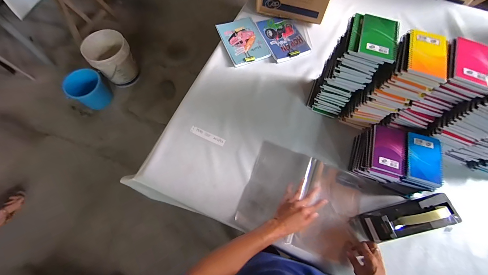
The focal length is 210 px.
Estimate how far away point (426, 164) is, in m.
0.561
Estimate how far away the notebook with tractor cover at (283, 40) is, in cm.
86.4
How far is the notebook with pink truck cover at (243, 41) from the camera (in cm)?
84.3
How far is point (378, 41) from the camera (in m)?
0.497
